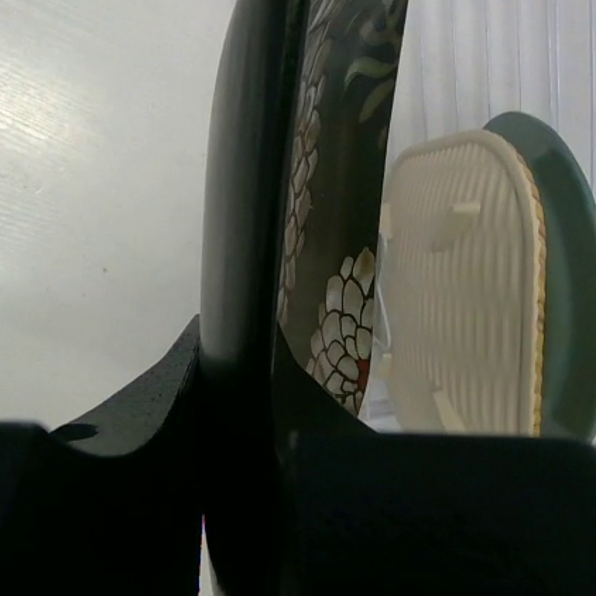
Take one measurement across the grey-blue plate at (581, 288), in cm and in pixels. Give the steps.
True span ≈ 16.9 cm
Edge pixels: (533, 117), (593, 438)
Span in pixels = √((593 - 533)² + (438 - 117)²) = 327 px
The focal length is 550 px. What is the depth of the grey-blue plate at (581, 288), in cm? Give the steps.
Distance from the camera = focal length · true span / span in pixels = 550 · 16.9 / 327 = 28.4 cm
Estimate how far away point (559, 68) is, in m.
0.48
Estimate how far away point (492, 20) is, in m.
0.46
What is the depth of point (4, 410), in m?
0.39
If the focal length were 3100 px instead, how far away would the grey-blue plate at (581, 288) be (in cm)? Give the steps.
Distance from the camera = focal length · true span / span in pixels = 3100 · 16.9 / 327 = 160.2 cm
